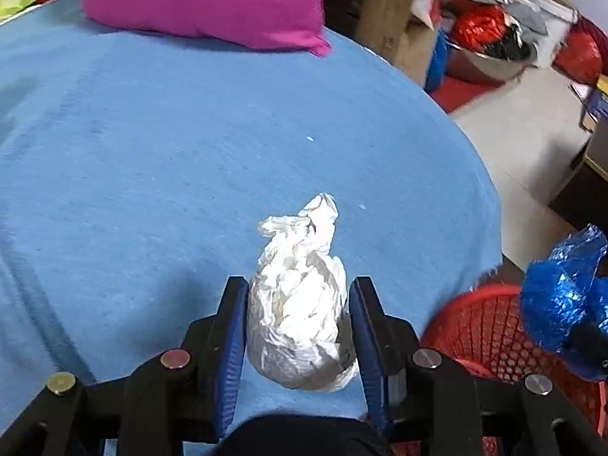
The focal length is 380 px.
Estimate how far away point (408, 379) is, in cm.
7.2
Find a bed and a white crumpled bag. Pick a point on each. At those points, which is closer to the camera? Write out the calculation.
Bed: at (173, 163), depth ≈ 30.3 cm
White crumpled bag: at (299, 311), depth ≈ 10.6 cm
Comparison: 10.6 < 30.3
Closer to the camera: white crumpled bag
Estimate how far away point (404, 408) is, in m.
0.066
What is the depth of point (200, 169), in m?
0.302
